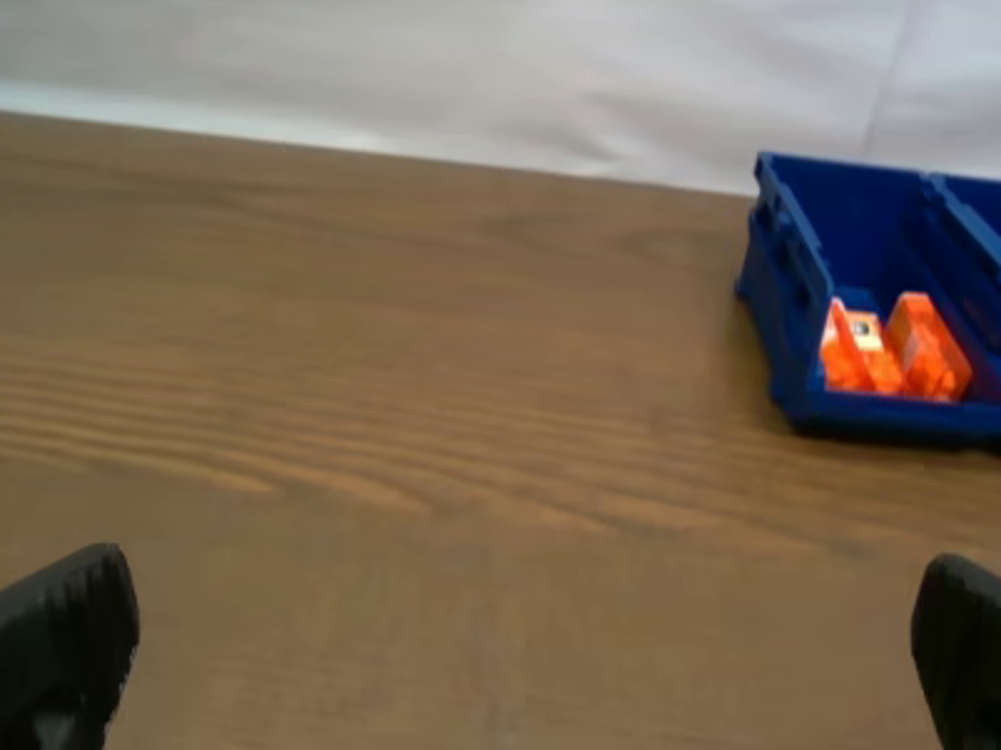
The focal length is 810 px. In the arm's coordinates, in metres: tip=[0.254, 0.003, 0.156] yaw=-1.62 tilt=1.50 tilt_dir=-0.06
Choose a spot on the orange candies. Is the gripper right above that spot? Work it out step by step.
Orange candies: pixel (887, 347)
Where the gripper would land: below the image
Offset right in the image ≈ 0.192 m
Offset up in the image ≈ 0.290 m
Image right, in the arm's axes = (cos(yaw), sin(yaw)) = (cos(-1.62), sin(-1.62)) = (-0.049, -0.999)
Image up, in the arm's axes = (-sin(yaw), cos(yaw)) = (0.999, -0.049)
Move = offset right × image right + offset up × image up = 0.192 × (-0.049, -0.999) + 0.290 × (0.999, -0.049) = (0.280, -0.206) m
New position = tip + move = (0.254, 0.003) + (0.280, -0.206) = (0.534, -0.203) m
Distance to move = √(0.280² + (-0.206)²) = 0.348 m
Lined up (within 0.02 m)? 0.348 ≥ 0.02, so no
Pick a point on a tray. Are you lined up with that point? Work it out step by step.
Tray: pixel (922, 407)
Where the gripper would land: below the image
Offset right in the image ≈ 0.182 m
Offset up in the image ≈ 0.227 m
Image right, in the arm's axes = (cos(yaw), sin(yaw)) = (cos(-1.62), sin(-1.62)) = (-0.049, -0.999)
Image up, in the arm's axes = (-sin(yaw), cos(yaw)) = (0.999, -0.049)
Move = offset right × image right + offset up × image up = 0.182 × (-0.049, -0.999) + 0.227 × (0.999, -0.049) = (0.218, -0.193) m
New position = tip + move = (0.254, 0.003) + (0.218, -0.193) = (0.472, -0.190) m
Distance to move = √(0.218² + (-0.193)²) = 0.291 m
Lined up (within 0.02 m)? 0.291 ≥ 0.02, so no
